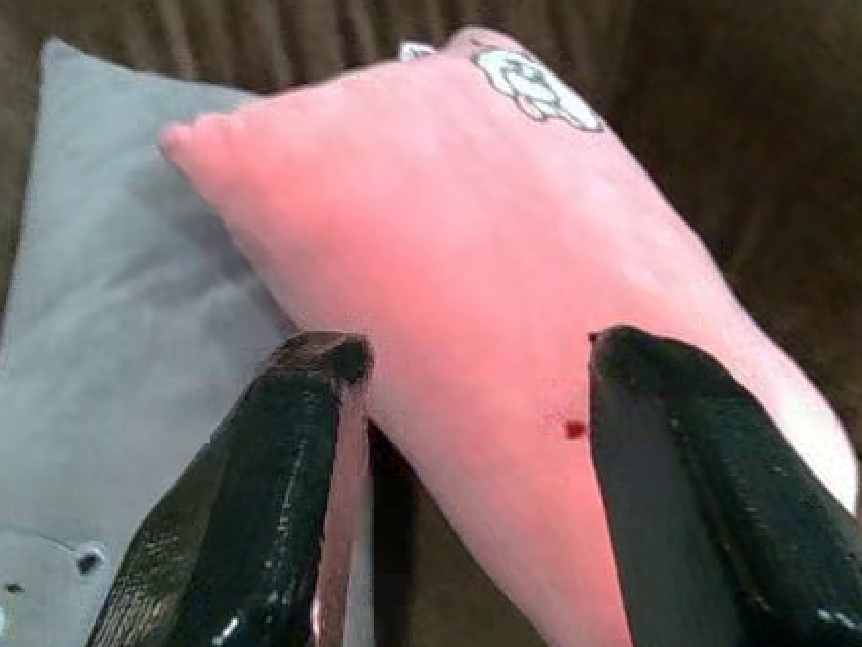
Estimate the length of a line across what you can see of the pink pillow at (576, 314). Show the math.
True size ≈ 19.3 cm
Edges: (403, 449), (687, 228)
Size in the image = √((687 − 403)² + (449 − 228)²) = 360 px
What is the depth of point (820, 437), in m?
0.452
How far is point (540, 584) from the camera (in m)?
0.390
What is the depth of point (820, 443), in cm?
44.8
